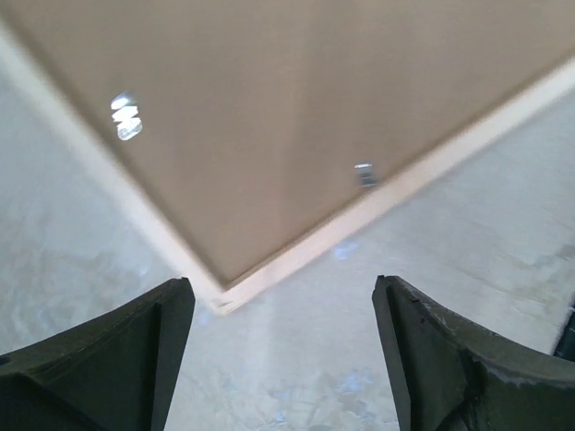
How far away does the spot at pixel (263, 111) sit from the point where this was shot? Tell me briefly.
Its depth is about 23.4 centimeters.

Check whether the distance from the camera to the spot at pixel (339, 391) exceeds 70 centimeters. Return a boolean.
False

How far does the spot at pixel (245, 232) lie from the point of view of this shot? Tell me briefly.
It's about 25.7 centimeters away.

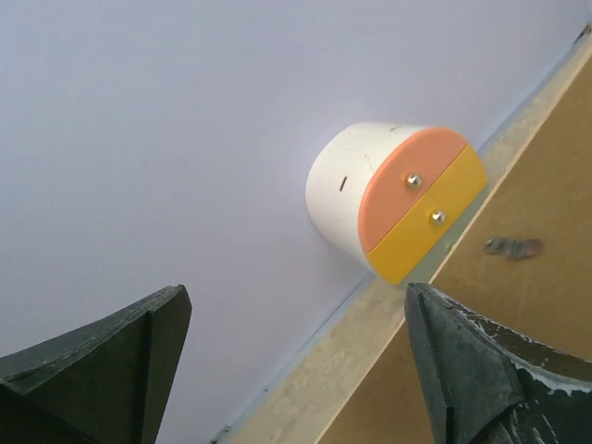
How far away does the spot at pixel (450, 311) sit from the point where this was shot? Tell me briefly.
Its depth is about 10.8 centimeters.

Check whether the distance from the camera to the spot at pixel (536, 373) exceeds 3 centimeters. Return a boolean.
True

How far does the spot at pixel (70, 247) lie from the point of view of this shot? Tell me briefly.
It's about 53.8 centimeters away.

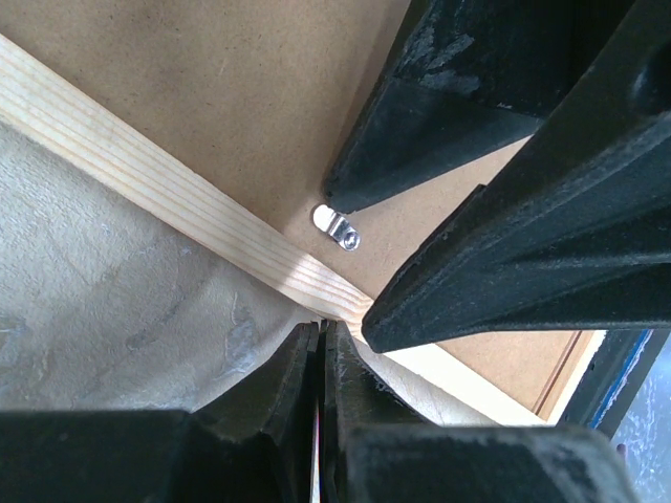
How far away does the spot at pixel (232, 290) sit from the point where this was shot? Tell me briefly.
Its depth is about 14.5 centimeters.

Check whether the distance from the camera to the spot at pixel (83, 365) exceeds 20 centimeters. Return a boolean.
False

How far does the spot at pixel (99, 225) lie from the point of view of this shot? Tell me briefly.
It's about 11.8 centimeters away.

